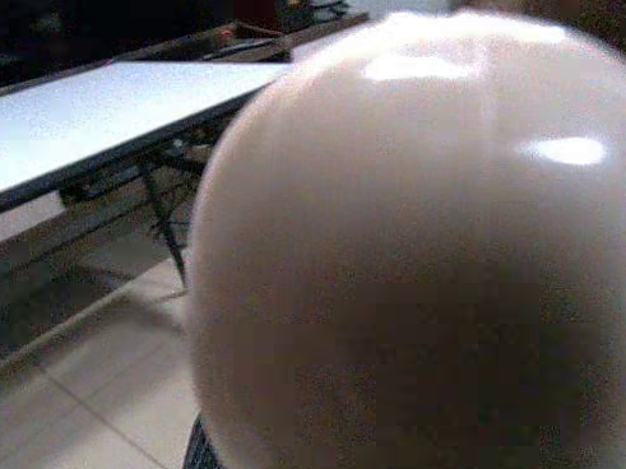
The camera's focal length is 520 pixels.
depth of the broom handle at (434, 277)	9 cm.
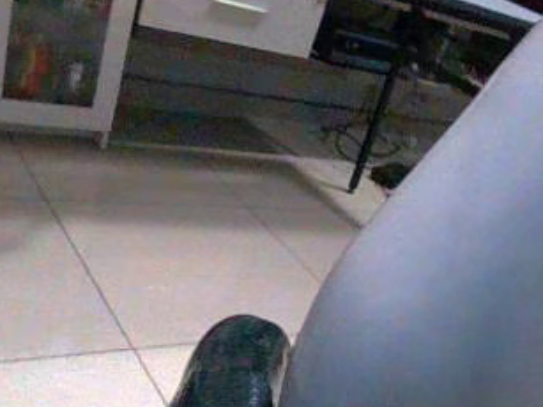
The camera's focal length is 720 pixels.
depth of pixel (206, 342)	8 cm.
